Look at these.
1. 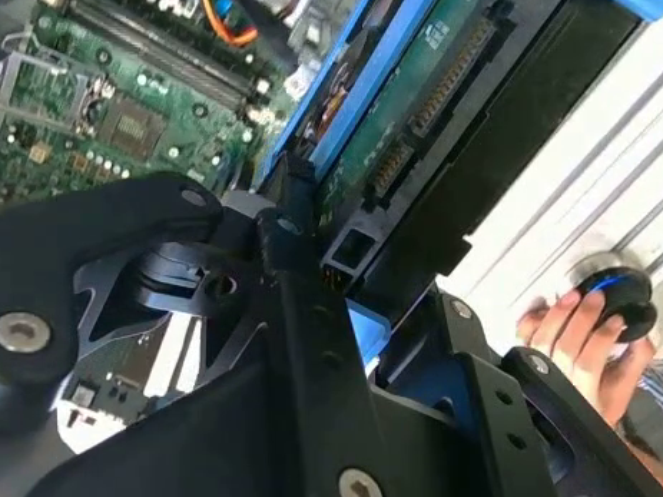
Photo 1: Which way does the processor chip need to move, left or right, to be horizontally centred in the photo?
right
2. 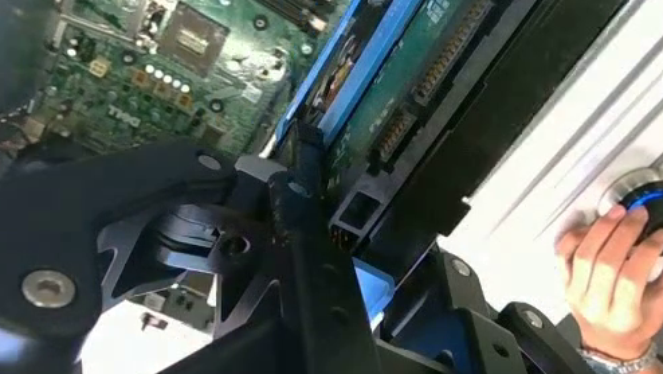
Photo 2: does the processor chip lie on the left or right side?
left
